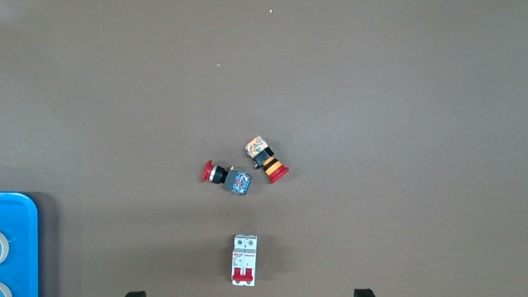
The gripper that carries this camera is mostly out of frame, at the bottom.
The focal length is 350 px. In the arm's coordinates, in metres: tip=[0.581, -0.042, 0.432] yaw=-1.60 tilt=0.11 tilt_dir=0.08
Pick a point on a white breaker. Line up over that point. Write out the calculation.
White breaker: at (245, 260)
Spot straight below the gripper: (268, 202)
Error right in the image: about -0.035 m
Error up in the image: about -0.082 m
Image right, in the arm's axes = (cos(yaw), sin(yaw)) = (cos(-1.60), sin(-1.60)) = (-0.029, -1.000)
Image up, in the arm's axes = (-sin(yaw), cos(yaw)) = (1.000, -0.029)
Move = error right * image right + error up * image up = -0.035 * (-0.029, -1.000) + (-0.082) * (1.000, -0.029) = (-0.081, 0.037) m
Target = tip + move = (0.581, -0.042) + (-0.081, 0.037) = (0.500, -0.005) m
Distance to move = sqrt((-0.081)^2 + 0.037^2) = 0.089 m
Lined up before the move (within 0.02 m)? 0.089 >= 0.02, so no
